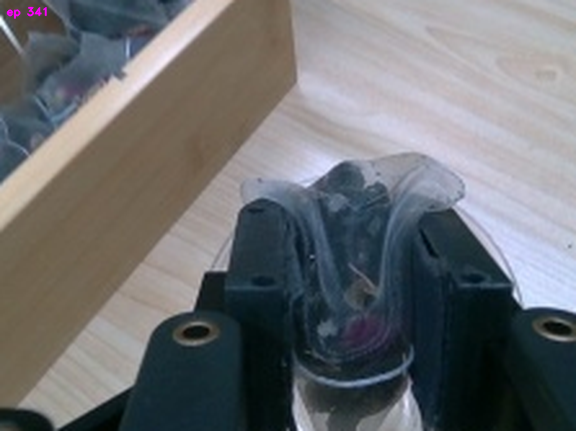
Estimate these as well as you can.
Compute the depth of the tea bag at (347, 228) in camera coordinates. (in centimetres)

It's roughly 10.0 cm from the lens.

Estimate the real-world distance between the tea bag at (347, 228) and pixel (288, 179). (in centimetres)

The distance is about 14.9 cm.

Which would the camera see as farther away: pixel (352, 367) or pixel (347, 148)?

It would be pixel (347, 148).

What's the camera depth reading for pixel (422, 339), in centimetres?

Maybe 8.5 cm.

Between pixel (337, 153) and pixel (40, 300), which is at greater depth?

Pixel (337, 153), it's more distant.

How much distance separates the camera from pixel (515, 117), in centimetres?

Its depth is about 25.4 cm.

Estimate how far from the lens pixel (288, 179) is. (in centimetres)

Roughly 24.7 cm.

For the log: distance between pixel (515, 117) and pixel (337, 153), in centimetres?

About 8.4 cm, straight-line.

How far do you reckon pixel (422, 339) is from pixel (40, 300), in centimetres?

They're about 14.9 cm apart.

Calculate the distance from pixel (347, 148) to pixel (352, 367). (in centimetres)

Around 17.4 cm.

